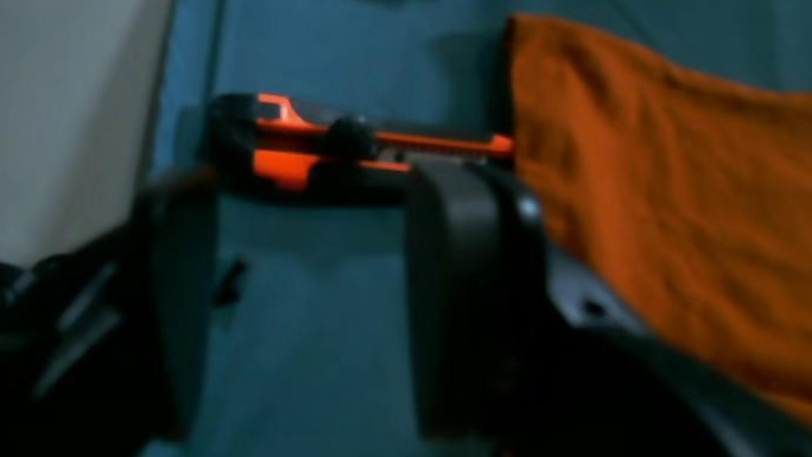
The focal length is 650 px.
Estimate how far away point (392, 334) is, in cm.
27.2
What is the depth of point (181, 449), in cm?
24.9
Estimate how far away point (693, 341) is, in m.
0.279
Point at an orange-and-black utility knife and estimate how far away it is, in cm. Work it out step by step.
Position in the image: (312, 150)
Edge pixels: (348, 202), (363, 115)
Apparent span = sqrt((363 - 348)^2 + (202 - 115)^2) = 88 px
Physical span ≈ 3.7 cm
Distance from the camera = focal length * physical span / apparent span = 650 * 3.7 / 88 = 27.3 cm
